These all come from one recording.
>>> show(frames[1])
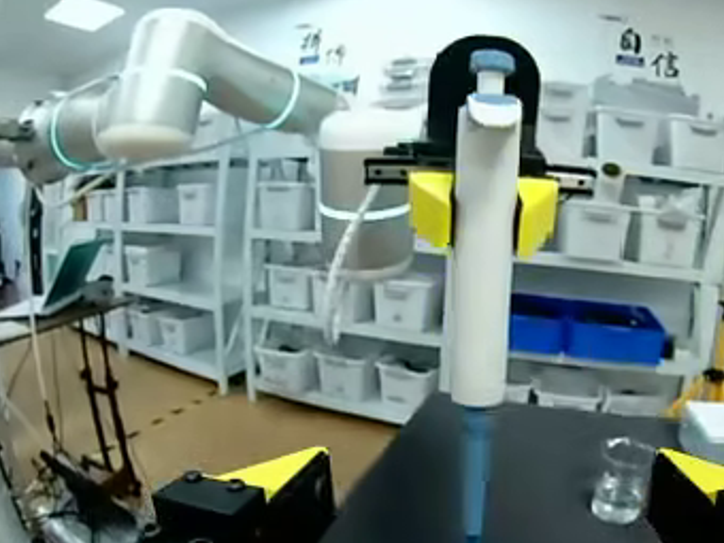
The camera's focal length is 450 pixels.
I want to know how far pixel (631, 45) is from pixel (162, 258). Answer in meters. 3.26 metres
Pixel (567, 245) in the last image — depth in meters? 1.66 metres
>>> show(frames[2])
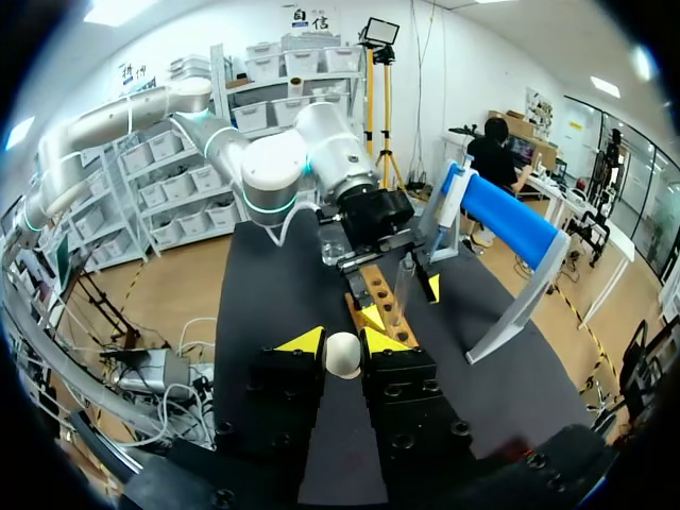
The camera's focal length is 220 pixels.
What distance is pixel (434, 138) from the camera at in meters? 2.47 metres
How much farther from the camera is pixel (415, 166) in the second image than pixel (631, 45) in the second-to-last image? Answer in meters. 0.73 metres
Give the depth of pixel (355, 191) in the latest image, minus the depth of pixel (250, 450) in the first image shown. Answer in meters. -1.67 metres
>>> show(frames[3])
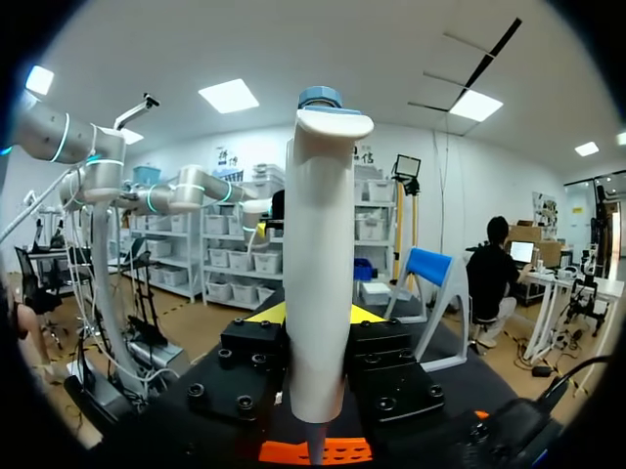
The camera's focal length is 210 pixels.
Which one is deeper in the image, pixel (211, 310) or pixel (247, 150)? Pixel (247, 150)
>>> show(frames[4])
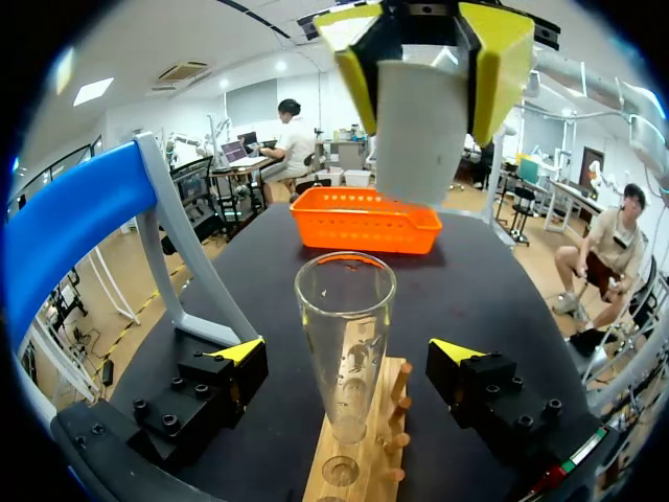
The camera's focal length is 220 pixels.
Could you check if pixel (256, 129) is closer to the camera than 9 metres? Yes
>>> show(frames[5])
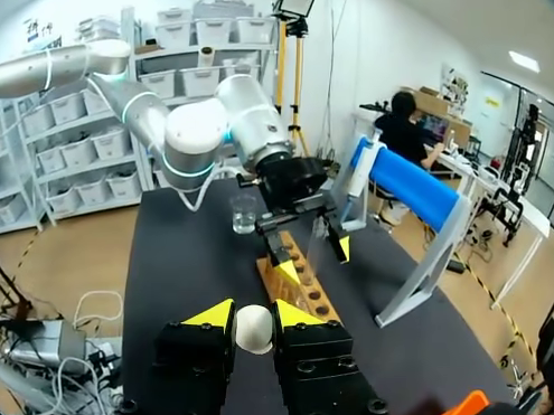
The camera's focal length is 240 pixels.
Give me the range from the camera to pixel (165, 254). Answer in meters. 0.52 metres
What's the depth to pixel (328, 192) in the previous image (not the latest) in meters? 0.52 metres
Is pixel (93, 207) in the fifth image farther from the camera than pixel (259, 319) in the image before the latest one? Yes
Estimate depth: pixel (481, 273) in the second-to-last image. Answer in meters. 0.38 metres
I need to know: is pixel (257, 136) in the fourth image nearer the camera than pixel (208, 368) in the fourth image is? No
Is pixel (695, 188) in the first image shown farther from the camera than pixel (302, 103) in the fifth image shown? No
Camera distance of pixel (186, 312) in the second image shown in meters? 1.33 metres
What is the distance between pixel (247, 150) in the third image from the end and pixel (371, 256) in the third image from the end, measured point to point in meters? 2.36 metres
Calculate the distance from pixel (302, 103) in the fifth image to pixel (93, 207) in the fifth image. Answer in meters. 2.45 metres
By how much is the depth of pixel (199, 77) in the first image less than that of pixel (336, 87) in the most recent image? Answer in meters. 2.01 metres
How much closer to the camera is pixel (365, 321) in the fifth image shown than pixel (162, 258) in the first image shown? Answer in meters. 2.63 metres
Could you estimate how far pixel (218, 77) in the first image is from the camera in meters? 0.55 metres
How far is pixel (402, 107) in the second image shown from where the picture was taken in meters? 2.15 metres
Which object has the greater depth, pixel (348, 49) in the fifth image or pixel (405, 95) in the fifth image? Pixel (348, 49) in the fifth image
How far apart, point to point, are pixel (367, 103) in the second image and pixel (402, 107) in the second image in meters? 0.91 metres
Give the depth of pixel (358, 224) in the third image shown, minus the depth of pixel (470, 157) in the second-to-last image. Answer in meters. -1.64 metres
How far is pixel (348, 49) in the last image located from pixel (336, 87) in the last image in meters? 0.54 metres
